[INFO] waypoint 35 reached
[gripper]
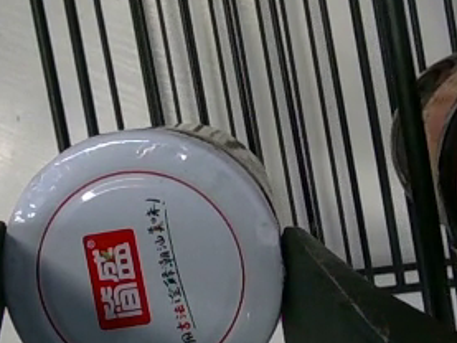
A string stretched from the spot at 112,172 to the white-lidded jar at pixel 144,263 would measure 2.1cm.
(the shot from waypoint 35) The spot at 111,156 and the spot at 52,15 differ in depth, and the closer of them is the spot at 111,156.
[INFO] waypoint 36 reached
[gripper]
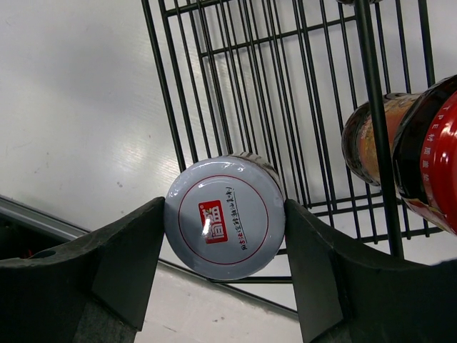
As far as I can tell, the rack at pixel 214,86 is 35.0cm from the camera.
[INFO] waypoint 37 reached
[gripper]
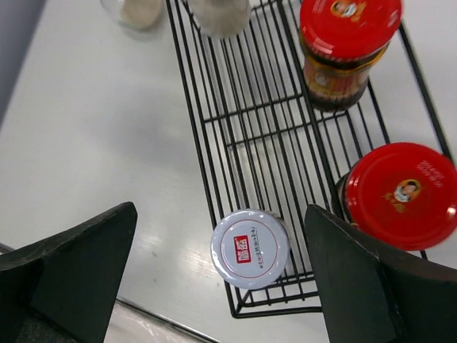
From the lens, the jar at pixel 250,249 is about 24.3cm away.
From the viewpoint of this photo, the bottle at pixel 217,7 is 31.2cm away.
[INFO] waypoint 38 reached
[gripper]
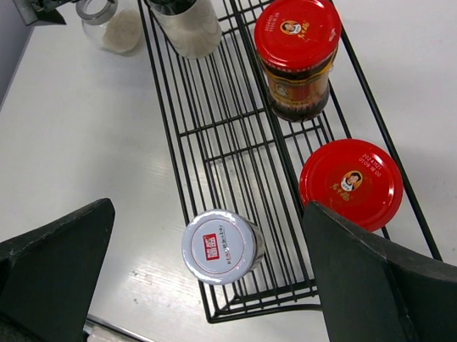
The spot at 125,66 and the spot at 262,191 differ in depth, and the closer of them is the spot at 262,191.
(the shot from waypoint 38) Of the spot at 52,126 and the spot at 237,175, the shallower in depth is the spot at 237,175.
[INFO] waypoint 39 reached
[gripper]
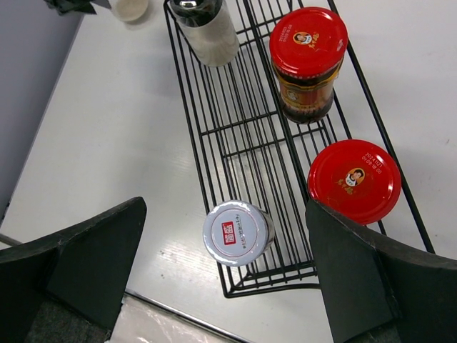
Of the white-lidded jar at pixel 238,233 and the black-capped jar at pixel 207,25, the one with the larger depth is the black-capped jar.
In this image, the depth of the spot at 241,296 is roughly 31.3cm.
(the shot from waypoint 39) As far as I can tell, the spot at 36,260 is 7.1cm from the camera.
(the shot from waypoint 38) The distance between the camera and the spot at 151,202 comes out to 54.5cm.
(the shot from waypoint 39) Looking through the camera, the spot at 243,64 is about 55.6cm away.
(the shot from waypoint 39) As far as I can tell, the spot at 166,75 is 59.2cm from the camera.
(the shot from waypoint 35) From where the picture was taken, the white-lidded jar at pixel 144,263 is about 13.8cm away.
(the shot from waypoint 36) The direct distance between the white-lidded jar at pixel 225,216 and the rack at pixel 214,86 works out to 24.8cm.
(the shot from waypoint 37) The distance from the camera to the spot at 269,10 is 52.5cm.
